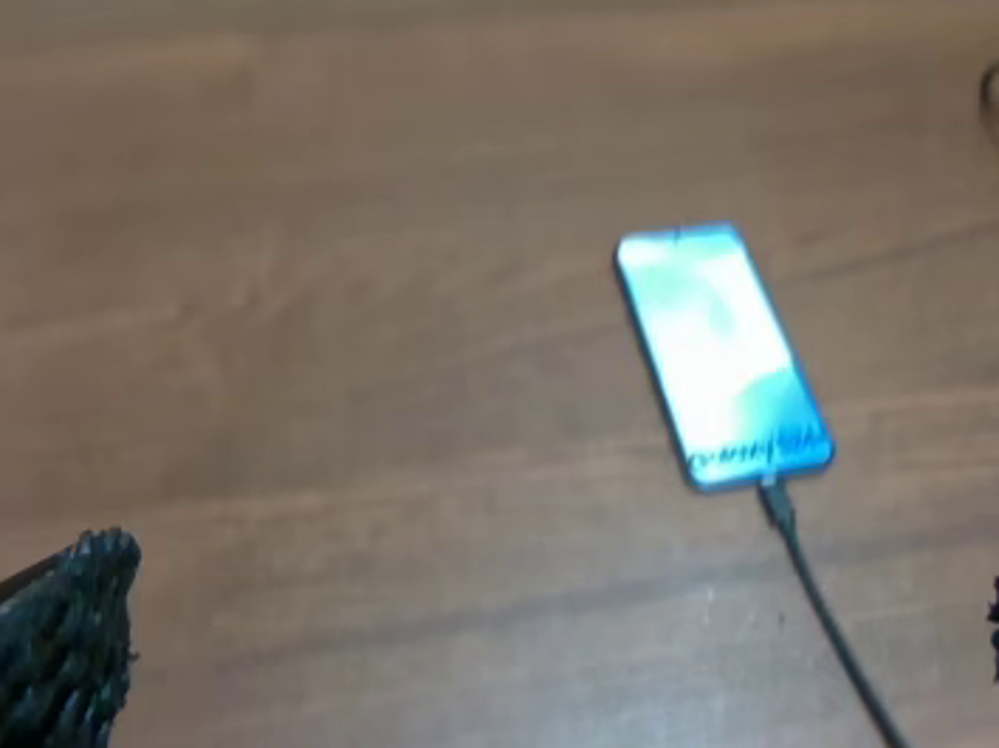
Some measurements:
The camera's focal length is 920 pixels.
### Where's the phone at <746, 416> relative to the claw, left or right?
Right.

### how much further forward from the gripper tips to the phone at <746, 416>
~0.305 m.

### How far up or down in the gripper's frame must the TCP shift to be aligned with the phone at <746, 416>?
Down by 0.191 m.

